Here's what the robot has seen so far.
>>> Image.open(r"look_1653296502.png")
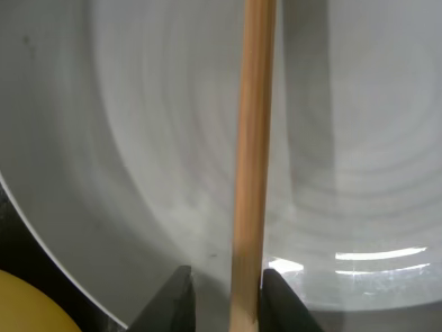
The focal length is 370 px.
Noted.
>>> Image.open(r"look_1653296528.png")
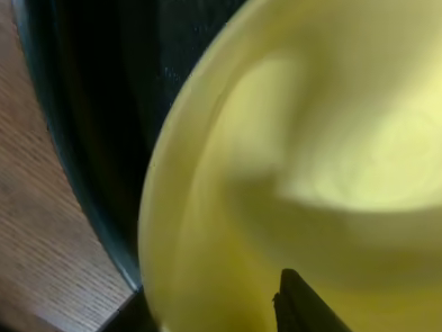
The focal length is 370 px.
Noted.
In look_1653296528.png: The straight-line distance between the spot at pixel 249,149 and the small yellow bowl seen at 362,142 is 3.0 cm.
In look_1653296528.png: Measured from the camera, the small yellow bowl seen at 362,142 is 9.4 cm away.
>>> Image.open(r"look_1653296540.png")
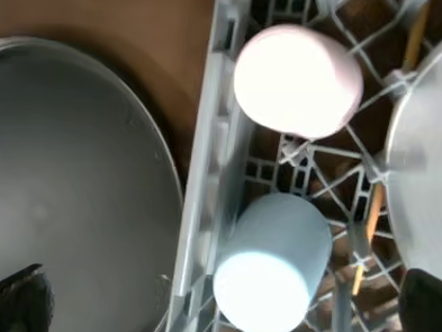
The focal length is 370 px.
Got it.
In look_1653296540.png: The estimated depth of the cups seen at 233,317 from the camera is 21.8 cm.
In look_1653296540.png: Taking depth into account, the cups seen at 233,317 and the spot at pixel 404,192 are 13.1 cm apart.
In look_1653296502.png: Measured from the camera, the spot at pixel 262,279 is 9.3 cm away.
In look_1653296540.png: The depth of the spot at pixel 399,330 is 29.7 cm.
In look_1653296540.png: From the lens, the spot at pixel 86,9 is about 35.6 cm away.
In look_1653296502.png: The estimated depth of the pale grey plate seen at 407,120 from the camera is 9.2 cm.
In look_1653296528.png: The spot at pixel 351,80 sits 8.6 cm from the camera.
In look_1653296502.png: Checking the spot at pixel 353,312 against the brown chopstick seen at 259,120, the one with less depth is the brown chopstick seen at 259,120.
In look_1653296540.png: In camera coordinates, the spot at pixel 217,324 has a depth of 33.8 cm.
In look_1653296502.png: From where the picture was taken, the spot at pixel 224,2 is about 8.7 cm away.
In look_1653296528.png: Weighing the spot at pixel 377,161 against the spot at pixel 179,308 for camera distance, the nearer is the spot at pixel 179,308.
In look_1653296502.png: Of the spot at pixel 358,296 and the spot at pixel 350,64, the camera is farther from the spot at pixel 358,296.
